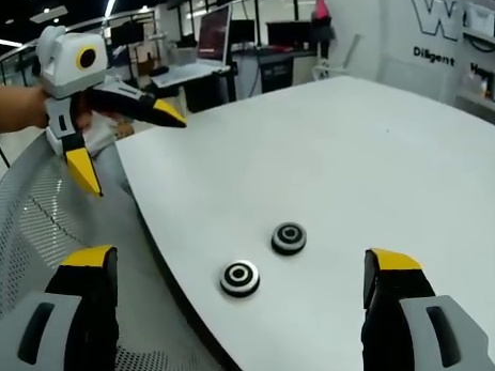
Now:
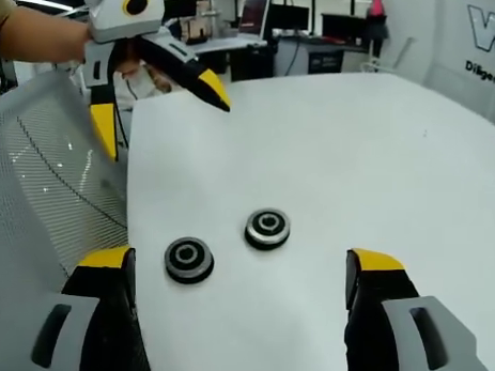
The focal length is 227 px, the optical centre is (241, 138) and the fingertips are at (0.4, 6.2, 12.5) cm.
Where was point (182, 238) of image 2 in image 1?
[231, 262]
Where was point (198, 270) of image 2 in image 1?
[250, 285]
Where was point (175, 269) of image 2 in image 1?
[231, 287]
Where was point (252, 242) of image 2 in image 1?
[280, 250]
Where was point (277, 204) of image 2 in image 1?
[287, 218]
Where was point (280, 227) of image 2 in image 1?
[299, 235]
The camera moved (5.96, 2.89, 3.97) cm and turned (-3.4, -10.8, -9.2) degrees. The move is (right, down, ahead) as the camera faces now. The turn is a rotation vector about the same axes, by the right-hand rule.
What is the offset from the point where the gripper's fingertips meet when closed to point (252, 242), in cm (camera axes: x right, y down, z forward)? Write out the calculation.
In image 1: (280, 250)
Lens distortion: large, but it has little effect on this depth
With the camera's turn undone = (280, 250) rotated by (3.4, 10.8, 9.2) degrees = (306, 246)
Parallax in x = 306 - 252 = 54 px
Pixels from centre = 306 - 241 = 65 px
Depth = (focal length · move right - pixels from centre · move ahead) / parallax = (227 · 5.96 - 65 · 3.97) / 54 = (1352.92 - 258.05) / 54 = 1094.87 / 54 = 20.3 cm
Right of the camera ≈ 1.1 cm
Down from the camera ≈ 10.0 cm
Offset = (right, down, depth) - fingertips = (1.1, 10.0, 20.3) - (0.4, 6.2, 12.5) = (0.7, 3.8, 7.8) cm
Between the fingers? no
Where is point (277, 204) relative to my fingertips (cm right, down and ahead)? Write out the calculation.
In image 1: (287, 218)
Lens distortion: small
With the camera's turn undone = (287, 218) rotated by (3.4, 10.8, 9.2) degrees = (319, 217)
Parallax in x = 319 - 277 = 42 px
Pixels from centre = 319 - 241 = 78 px
Depth = (focal length · move right - pixels from centre · move ahead) / parallax = (227 · 5.96 - 78 · 3.97) / 42 = (1352.92 - 309.66) / 42 = 1043.26 / 42 = 24.8 cm
Right of the camera ≈ 4.1 cm
Down from the camera ≈ 7.5 cm
Offset = (right, down, depth) - fingertips = (4.1, 7.5, 24.8) - (0.4, 6.2, 12.5) = (3.7, 1.3, 12.3) cm
Between the fingers? no
